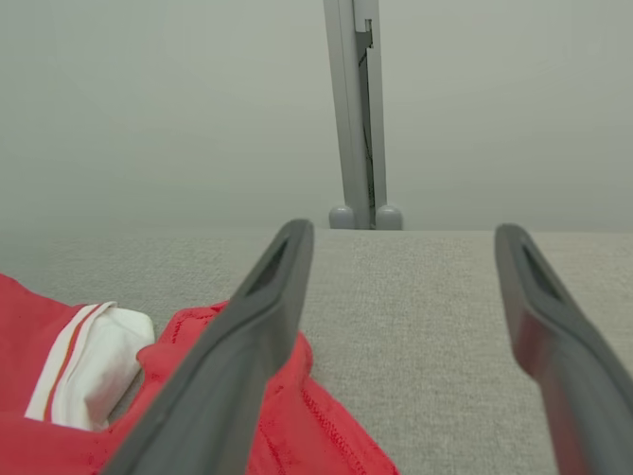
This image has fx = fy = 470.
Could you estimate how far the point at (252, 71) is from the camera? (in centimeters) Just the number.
61.8
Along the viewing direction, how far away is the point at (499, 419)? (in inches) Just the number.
8.1
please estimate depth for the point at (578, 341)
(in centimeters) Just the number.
7.0
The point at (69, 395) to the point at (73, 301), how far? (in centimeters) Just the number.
10.6
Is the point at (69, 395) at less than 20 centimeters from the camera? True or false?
False
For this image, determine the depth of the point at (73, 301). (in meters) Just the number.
0.335
